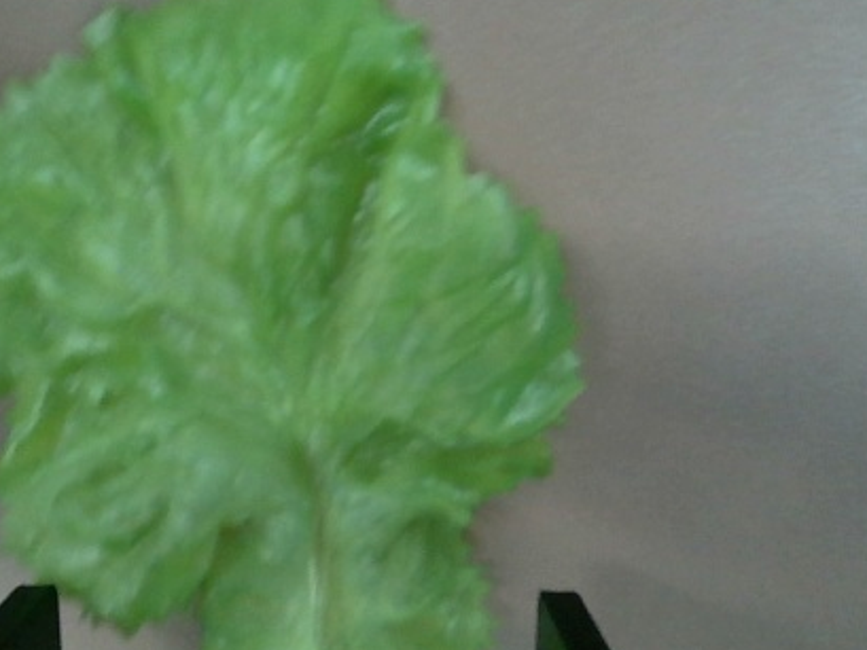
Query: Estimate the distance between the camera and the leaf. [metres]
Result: Estimated at 0.152 metres.
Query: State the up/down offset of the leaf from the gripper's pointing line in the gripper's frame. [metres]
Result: Should be 0.050 metres up.
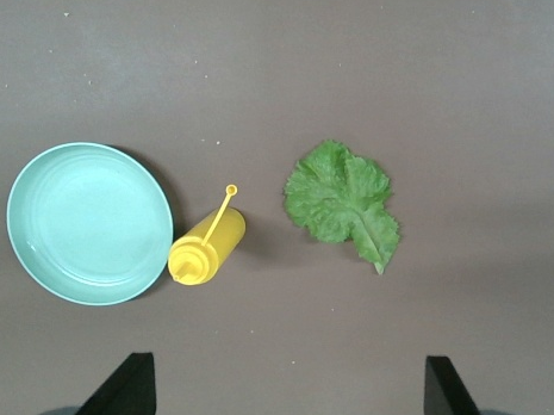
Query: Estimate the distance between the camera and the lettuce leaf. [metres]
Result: Estimated at 0.543 metres.
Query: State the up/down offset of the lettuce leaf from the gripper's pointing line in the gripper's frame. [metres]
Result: Should be 0.010 metres up.
